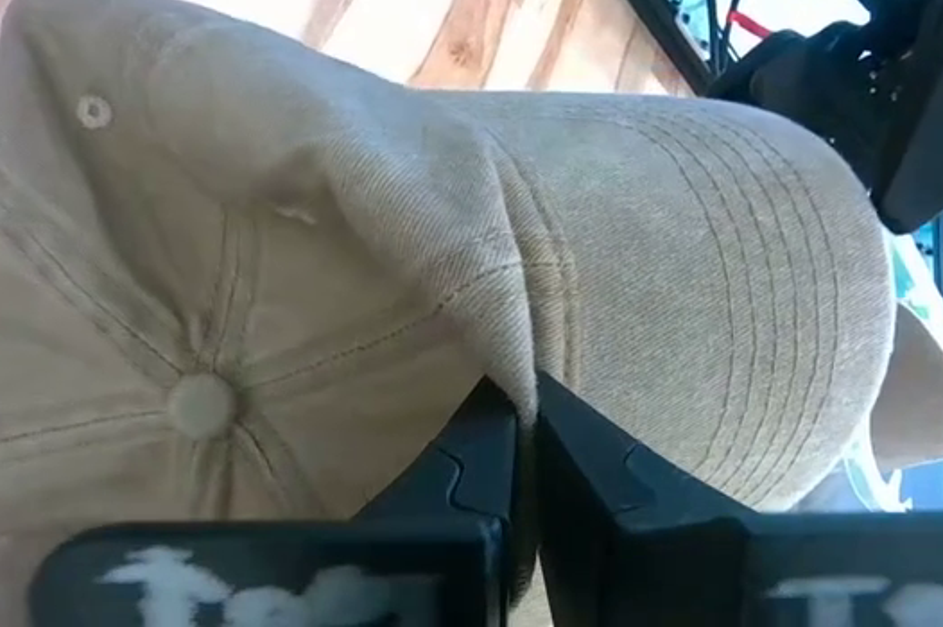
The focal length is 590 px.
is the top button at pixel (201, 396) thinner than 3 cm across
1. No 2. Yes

2. Yes

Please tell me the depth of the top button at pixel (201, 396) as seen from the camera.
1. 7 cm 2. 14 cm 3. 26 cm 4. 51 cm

2. 14 cm

